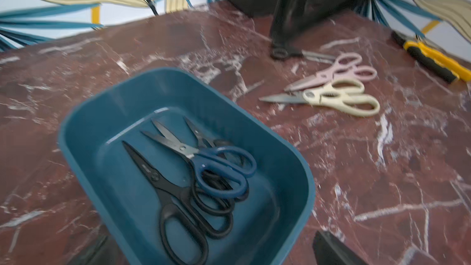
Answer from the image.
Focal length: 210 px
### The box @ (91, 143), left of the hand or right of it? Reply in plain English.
Relative to my fingers, the box @ (91, 143) is on my left.

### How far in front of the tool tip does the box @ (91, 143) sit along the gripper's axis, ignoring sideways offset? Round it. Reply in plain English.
Ignoring sideways offset, the box @ (91, 143) is ahead of the fingertips along the gripper's axis by 6 inches.

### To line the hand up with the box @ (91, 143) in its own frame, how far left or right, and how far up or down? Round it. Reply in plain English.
Aligning the claw with the box @ (91, 143) in the gripper's own frame takes 6 inches to the left and 2 inches down.

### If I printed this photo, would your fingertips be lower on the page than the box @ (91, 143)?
Yes.

